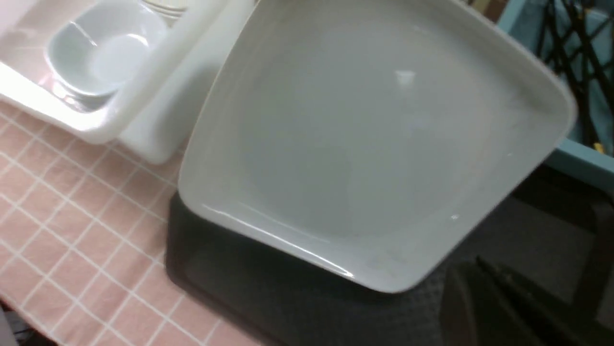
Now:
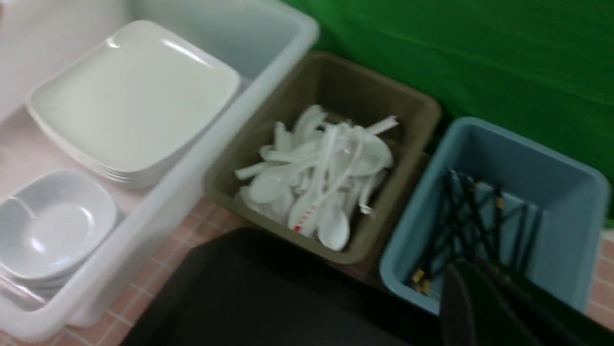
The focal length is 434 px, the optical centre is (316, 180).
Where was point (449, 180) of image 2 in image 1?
[551, 10]
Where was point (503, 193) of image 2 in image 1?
out of view
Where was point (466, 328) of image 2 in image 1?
on the gripper
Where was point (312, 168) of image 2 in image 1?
out of view
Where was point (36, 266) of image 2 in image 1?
[97, 90]
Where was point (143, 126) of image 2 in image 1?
out of view
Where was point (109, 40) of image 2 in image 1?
out of view
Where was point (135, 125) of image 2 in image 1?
out of view
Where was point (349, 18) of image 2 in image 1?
out of view
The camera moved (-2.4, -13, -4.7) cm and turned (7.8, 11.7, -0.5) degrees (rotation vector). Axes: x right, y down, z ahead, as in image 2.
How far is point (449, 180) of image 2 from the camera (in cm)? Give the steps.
Match in image 1: (551, 10)
Lens distortion: small
Without the rotation = (551, 10) rotated by (-7.8, -11.7, 0.5) degrees = (441, 87)
Shift in y = 87 - 180 = -93 px
Pixels from centre = 87 - 180 = -93 px
Depth = (focal length · move down - pixels from centre · move ahead) / shift = (434 · (-13) - (-93) · (-4.7)) / (-93) = (-5642 - 437.1) / (-93) = -6079.1 / (-93) = 65.4 cm
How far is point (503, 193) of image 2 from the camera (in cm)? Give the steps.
Match in image 1: out of view, so can't triangulate
Depth ≈ 66.7 cm
